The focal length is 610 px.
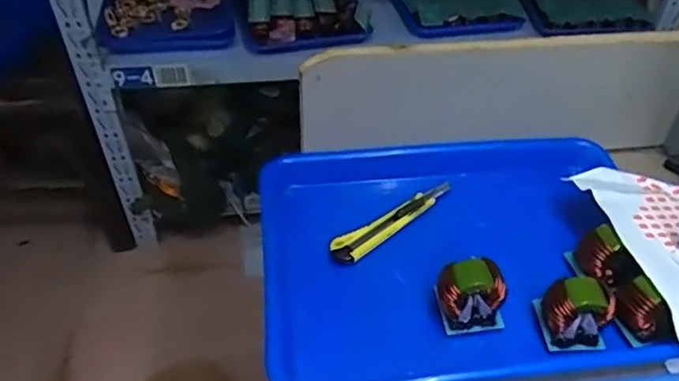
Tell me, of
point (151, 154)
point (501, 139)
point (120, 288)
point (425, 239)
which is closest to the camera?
point (425, 239)

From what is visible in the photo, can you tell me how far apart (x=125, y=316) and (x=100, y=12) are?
71.9 cm

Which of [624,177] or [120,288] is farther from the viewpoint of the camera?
[120,288]

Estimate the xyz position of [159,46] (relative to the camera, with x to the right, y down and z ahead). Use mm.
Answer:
(-350, -280, 1243)

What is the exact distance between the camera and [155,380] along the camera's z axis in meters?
1.303

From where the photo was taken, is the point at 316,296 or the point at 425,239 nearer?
the point at 316,296

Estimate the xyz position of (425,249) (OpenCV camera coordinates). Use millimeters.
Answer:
(77, 53, 537)

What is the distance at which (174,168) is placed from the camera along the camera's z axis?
1435mm

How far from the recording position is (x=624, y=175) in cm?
53.4

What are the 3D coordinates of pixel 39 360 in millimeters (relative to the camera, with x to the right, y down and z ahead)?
(-726, 414, 1527)

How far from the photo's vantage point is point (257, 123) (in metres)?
1.462

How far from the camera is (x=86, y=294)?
1549 millimetres

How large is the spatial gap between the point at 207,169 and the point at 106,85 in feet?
1.116

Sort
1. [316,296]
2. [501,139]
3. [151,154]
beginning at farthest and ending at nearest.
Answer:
[151,154]
[501,139]
[316,296]

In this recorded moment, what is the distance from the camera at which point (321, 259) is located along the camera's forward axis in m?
0.507

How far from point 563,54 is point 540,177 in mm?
115

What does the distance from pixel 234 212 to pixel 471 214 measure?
1.043 metres

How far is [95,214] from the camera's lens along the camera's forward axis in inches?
62.31

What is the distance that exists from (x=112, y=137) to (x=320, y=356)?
1005 mm

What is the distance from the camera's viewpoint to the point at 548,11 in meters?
1.300

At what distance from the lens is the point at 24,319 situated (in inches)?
60.19

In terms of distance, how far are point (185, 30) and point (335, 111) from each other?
800mm
